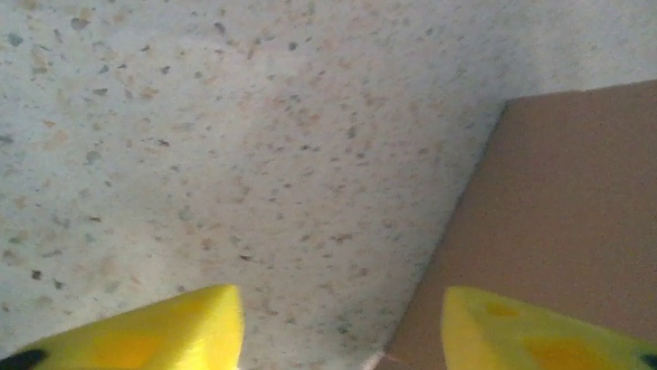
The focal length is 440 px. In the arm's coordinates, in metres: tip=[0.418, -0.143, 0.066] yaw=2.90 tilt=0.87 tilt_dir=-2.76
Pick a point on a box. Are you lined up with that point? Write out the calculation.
Box: at (572, 221)
Spot straight below the gripper: (226, 262)
Gap right in the picture ≈ 0.112 m
Gap up in the picture ≈ 0.005 m
Picture right, in the arm's axes = (cos(yaw), sin(yaw)) = (cos(2.90), sin(2.90)) = (-0.971, 0.239)
Picture up, in the arm's axes = (-sin(yaw), cos(yaw)) = (-0.239, -0.971)
Move = gap right × picture right + gap up × picture up = 0.112 × (-0.971, 0.239) + 0.005 × (-0.239, -0.971) = (-0.110, 0.022) m
Target = tip + move = (0.418, -0.143) + (-0.110, 0.022) = (0.308, -0.121) m
Distance to move = √((-0.110)² + 0.022²) = 0.112 m
Lined up (within 0.02 m)? 0.112 ≥ 0.02, so no
